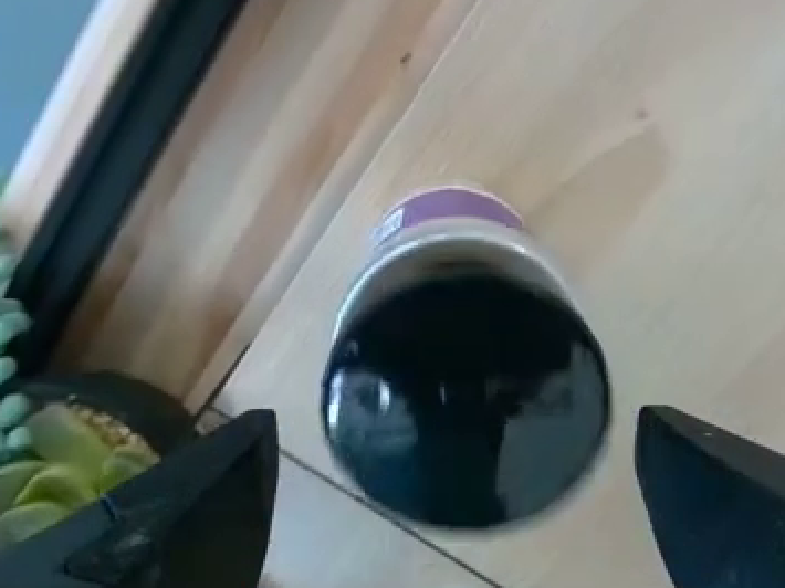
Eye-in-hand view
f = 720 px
Aligning the fingers with the purple-labelled black-capped jar, as seen in the wrist camera, takes a vertical move of one centimetre up.
